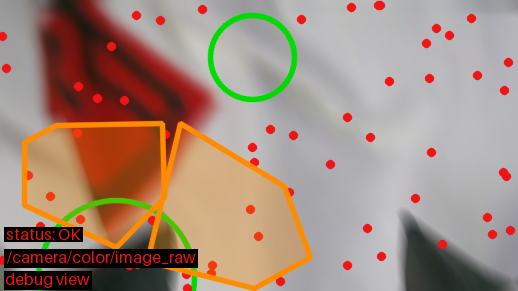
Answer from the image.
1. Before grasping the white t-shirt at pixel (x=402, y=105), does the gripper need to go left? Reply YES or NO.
NO
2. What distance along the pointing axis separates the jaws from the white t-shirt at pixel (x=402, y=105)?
Looks like 115 mm.
